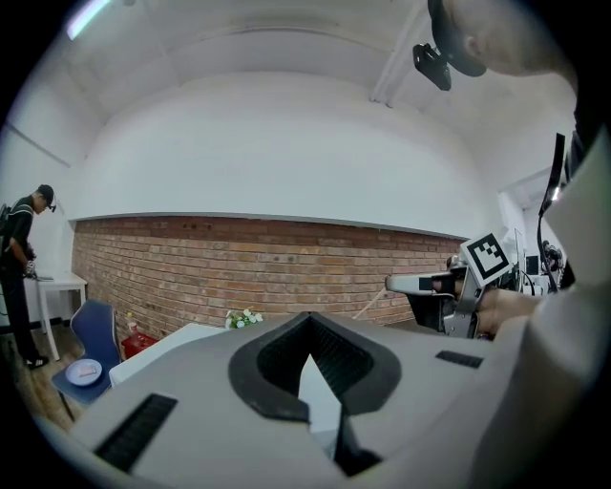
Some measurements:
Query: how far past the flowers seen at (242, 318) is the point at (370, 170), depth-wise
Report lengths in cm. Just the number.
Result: 22.9
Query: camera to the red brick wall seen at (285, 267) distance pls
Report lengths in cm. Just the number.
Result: 83.3
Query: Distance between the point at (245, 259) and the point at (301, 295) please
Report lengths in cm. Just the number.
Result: 39.0
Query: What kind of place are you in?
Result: I'm indoors, in a room with white walls and ceiling.
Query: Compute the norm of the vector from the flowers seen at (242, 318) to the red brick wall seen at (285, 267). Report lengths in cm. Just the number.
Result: 35.9
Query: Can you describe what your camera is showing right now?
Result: A wide fisheye view past the gripper shows a room with a white and brick wall, a blue chair, white tables, some white flowers, a person standing on the left, and part of another person close by on the right.
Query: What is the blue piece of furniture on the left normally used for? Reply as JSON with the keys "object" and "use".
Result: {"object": "chair", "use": "sitting on"}
